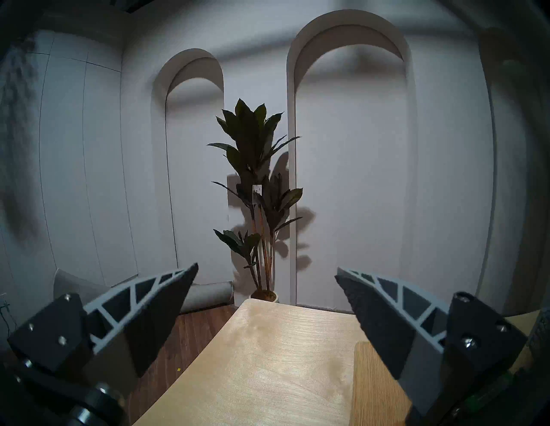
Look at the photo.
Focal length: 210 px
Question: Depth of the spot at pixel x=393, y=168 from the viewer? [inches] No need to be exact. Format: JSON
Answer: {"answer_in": 54}

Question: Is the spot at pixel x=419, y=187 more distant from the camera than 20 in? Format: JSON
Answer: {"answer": true}

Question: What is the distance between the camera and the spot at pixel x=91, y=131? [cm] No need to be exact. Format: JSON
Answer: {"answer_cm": 160}

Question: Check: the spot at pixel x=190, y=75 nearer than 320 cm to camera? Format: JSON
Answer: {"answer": true}

